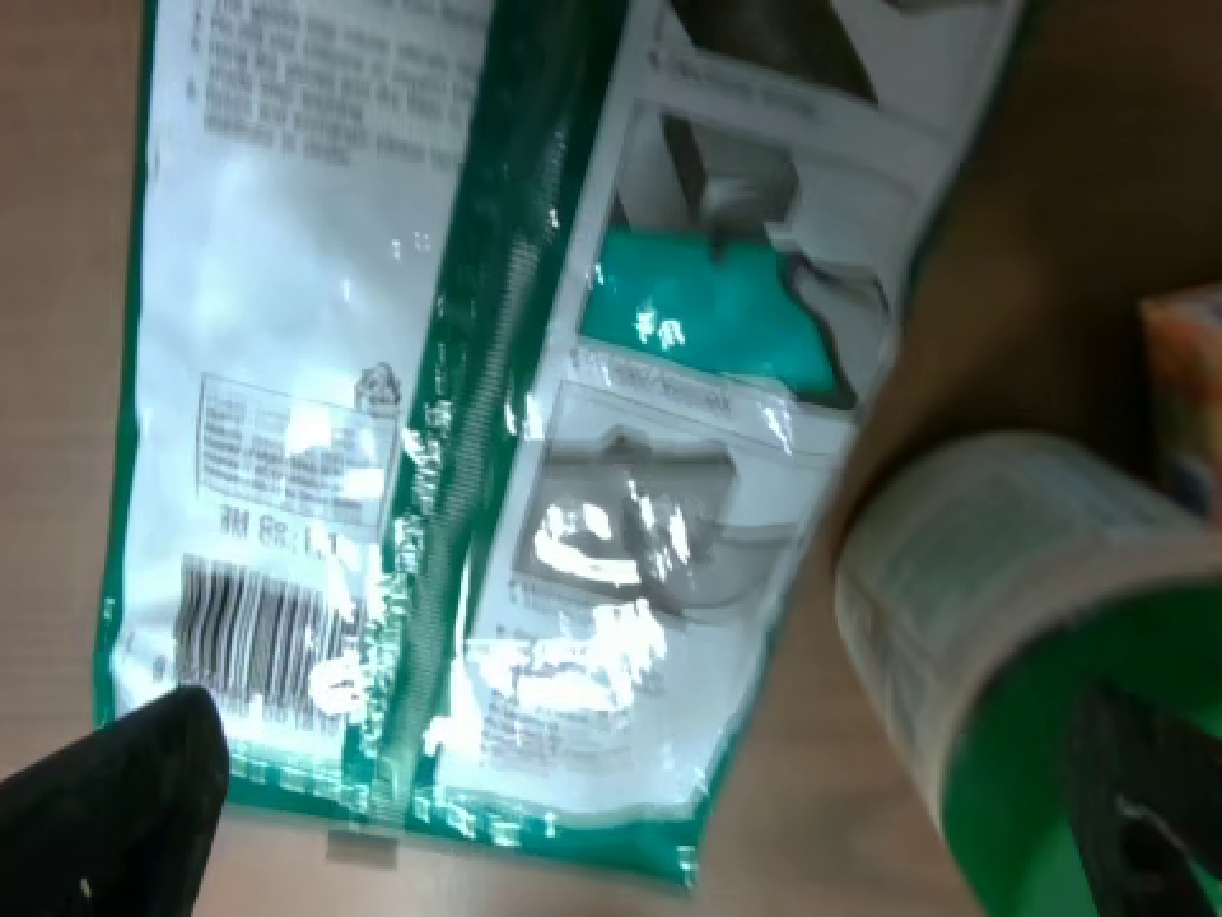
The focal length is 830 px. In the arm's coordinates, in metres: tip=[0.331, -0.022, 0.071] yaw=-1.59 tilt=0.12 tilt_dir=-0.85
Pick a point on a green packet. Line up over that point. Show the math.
Green packet: at (528, 227)
Where the gripper would land: (596, 513)
Error right in the image ~ -0.010 m
Error up in the image ~ 0.054 m
Image right, in the arm's axes = (cos(yaw), sin(yaw)) = (cos(-1.59), sin(-1.59)) = (-0.019, -1.000)
Image up, in the arm's axes = (-sin(yaw), cos(yaw)) = (1.000, -0.019)
Move = error right * image right + error up * image up = -0.010 * (-0.019, -1.000) + 0.054 * (1.000, -0.019) = (0.054, 0.009) m
New position = tip + move = (0.331, -0.022) + (0.054, 0.009) = (0.385, -0.013) m
Length of the move = sqrt(0.054**2 + 0.009**2) = 0.055 m
Lined up to begin with (within 0.02 m)? 0.055 >= 0.02, so no
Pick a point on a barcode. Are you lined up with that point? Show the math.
Barcode: at (263, 627)
Where the gripper would land: (596, 513)
Error right in the image ~ -0.067 m
Error up in the image ~ -0.023 m
Image right, in the arm's axes = (cos(yaw), sin(yaw)) = (cos(-1.59), sin(-1.59)) = (-0.019, -1.000)
Image up, in the arm's axes = (-sin(yaw), cos(yaw)) = (1.000, -0.019)
Move = error right * image right + error up * image up = -0.067 * (-0.019, -1.000) + (-0.023) * (1.000, -0.019) = (-0.022, 0.067) m
New position = tip + move = (0.331, -0.022) + (-0.022, 0.067) = (0.309, 0.045) m
Length of the move = sqrt((-0.022)**2 + 0.067**2) = 0.071 m
Lined up (within 0.02 m)? 0.071 >= 0.02, so no
